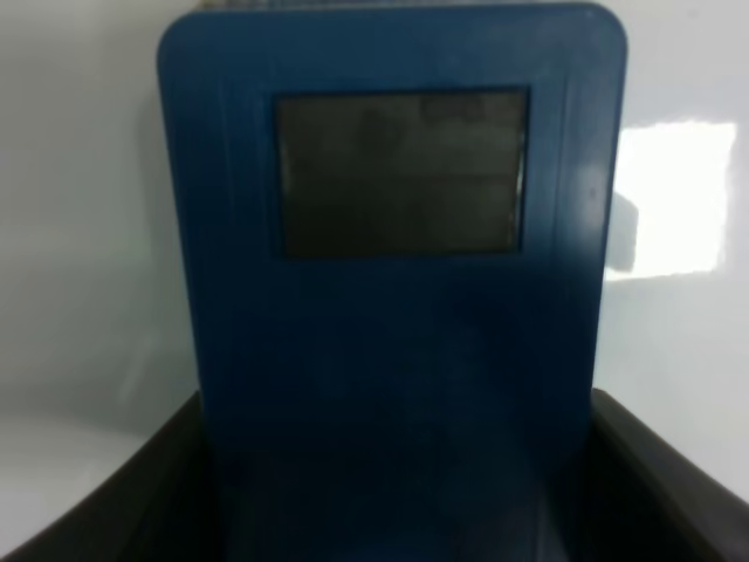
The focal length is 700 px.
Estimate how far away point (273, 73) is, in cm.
7.9
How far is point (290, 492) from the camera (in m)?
0.096
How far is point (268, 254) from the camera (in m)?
0.086
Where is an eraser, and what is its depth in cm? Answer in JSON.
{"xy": [392, 292], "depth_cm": 8.7}
